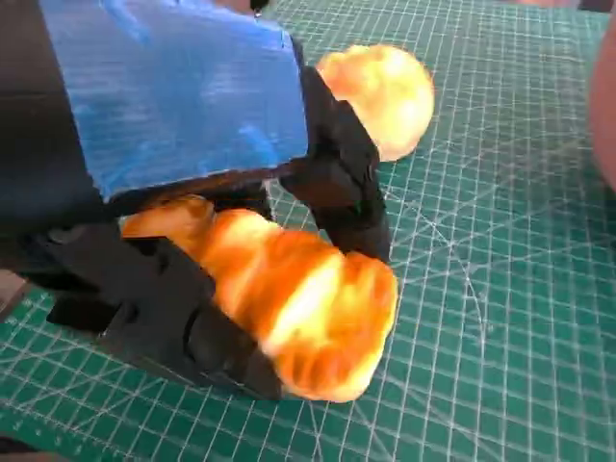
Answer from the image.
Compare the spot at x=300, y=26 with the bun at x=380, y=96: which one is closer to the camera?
The bun at x=380, y=96
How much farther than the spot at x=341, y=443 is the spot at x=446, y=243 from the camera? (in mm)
53 millimeters
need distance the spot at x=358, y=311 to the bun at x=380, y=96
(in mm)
124 millimeters
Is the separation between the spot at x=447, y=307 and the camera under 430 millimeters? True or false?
True
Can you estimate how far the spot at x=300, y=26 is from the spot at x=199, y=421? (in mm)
321 millimeters
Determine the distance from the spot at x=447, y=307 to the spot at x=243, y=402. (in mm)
100 millimeters
